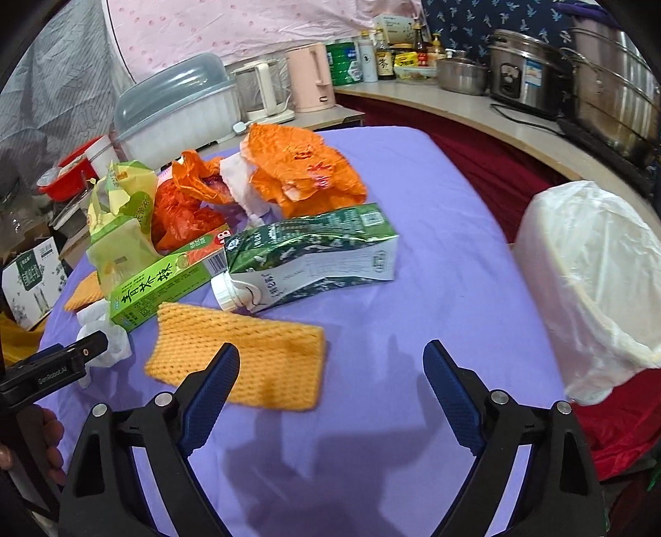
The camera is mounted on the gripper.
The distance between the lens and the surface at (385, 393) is 14 cm.
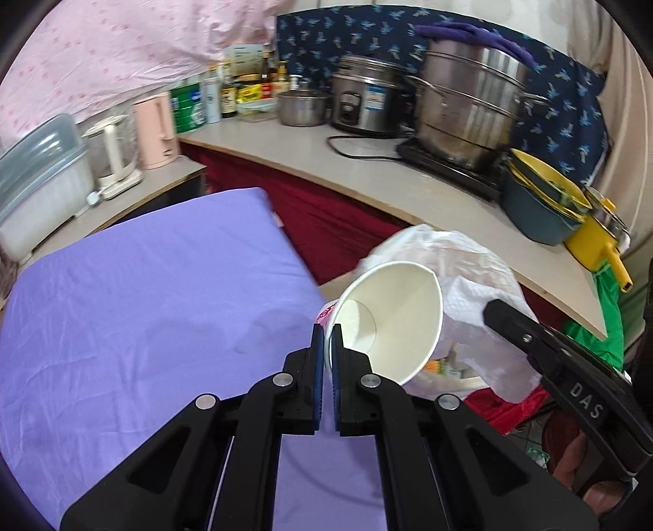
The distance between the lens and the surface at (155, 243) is 35 cm.
